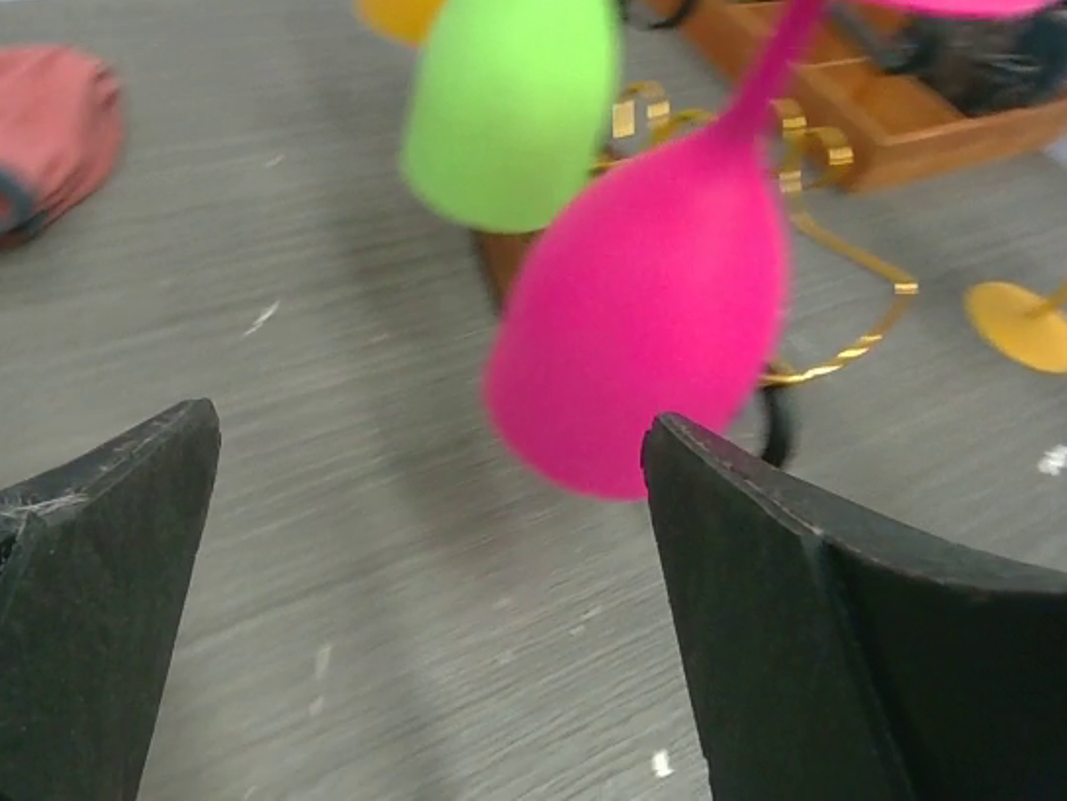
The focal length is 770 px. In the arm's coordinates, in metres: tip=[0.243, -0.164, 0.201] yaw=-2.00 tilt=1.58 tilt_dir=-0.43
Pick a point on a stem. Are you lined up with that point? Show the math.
Stem: at (764, 81)
Where the gripper would land if lowered vertically: (352, 693)
Error right in the picture ≈ 0.069 m
Error up in the picture ≈ 0.072 m
Picture right, in the arm's axes = (cos(yaw), sin(yaw)) = (cos(-2.00), sin(-2.00)) = (-0.416, -0.909)
Picture up, in the arm's axes = (-sin(yaw), cos(yaw)) = (0.909, -0.416)
Move = error right × picture right + error up × picture up = 0.069 × (-0.416, -0.909) + 0.072 × (0.909, -0.416) = (0.037, -0.093) m
Target = tip + move = (0.243, -0.164) + (0.037, -0.093) = (0.280, -0.257) m
Distance to move = √(0.037² + (-0.093)²) = 0.100 m
Lined up (within 0.02 m)? 0.100 ≥ 0.02, so no
